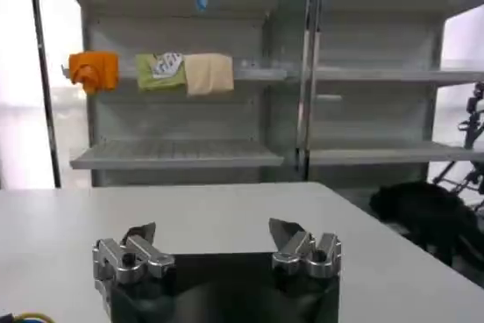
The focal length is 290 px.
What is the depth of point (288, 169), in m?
1.255
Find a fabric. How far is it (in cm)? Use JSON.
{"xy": [209, 68], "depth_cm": 116.1}
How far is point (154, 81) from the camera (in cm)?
114.2
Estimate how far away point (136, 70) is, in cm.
115.7
